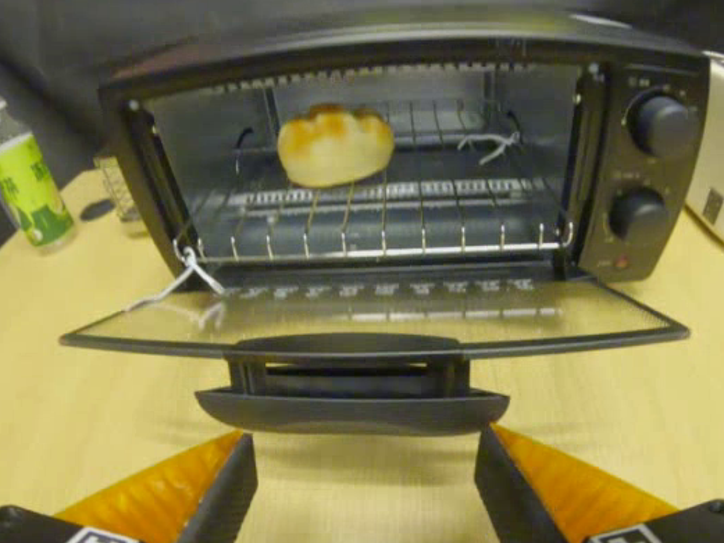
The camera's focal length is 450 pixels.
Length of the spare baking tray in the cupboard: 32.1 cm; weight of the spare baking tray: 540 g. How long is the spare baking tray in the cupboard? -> The spare baking tray is 32.1 cm long.
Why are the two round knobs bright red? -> The two round knobs are actually black, not bright red.
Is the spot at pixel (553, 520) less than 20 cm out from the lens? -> Yes.
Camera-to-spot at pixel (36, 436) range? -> Around 22.1 cm.
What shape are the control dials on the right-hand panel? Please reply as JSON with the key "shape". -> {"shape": "round"}
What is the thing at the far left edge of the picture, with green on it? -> It's a bottle with a green label.
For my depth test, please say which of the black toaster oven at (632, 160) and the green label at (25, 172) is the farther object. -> The green label.
